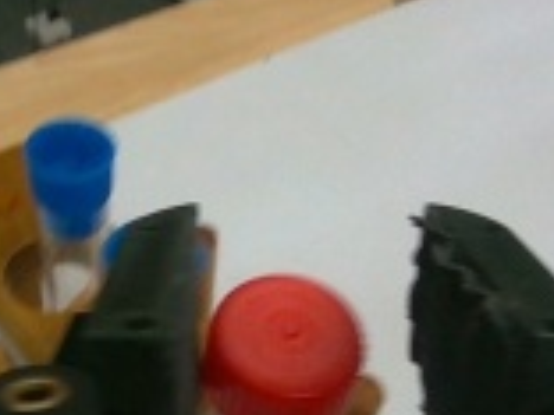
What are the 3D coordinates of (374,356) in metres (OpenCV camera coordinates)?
(0.033, 0.051, 0.261)

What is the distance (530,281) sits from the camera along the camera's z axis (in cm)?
8.2

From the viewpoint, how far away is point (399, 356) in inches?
10.31

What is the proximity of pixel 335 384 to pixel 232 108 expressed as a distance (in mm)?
272

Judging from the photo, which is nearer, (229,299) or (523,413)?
(523,413)

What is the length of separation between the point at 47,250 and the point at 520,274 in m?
0.096

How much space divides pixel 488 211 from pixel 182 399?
0.863 feet

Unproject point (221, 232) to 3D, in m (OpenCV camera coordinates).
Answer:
(-0.022, 0.010, 0.298)

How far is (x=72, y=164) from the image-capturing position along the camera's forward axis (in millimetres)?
139

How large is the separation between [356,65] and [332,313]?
0.306m

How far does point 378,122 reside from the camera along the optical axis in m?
0.361

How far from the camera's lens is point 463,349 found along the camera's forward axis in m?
0.084

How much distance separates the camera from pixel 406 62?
0.401m

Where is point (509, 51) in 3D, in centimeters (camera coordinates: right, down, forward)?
(12.2, -8.2, 41.8)

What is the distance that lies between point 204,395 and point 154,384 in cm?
2.2

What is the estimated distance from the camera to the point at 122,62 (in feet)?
1.359

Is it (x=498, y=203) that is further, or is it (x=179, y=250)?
(x=498, y=203)

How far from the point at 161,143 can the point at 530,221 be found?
0.158 meters

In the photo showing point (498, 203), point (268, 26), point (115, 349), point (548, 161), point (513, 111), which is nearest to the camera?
point (115, 349)

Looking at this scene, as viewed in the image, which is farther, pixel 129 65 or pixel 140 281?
pixel 129 65

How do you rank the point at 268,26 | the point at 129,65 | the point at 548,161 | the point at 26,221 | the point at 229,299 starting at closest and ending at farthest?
1. the point at 229,299
2. the point at 26,221
3. the point at 548,161
4. the point at 129,65
5. the point at 268,26

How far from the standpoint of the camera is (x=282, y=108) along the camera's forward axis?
0.362 m

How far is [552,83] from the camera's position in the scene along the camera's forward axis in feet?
1.306
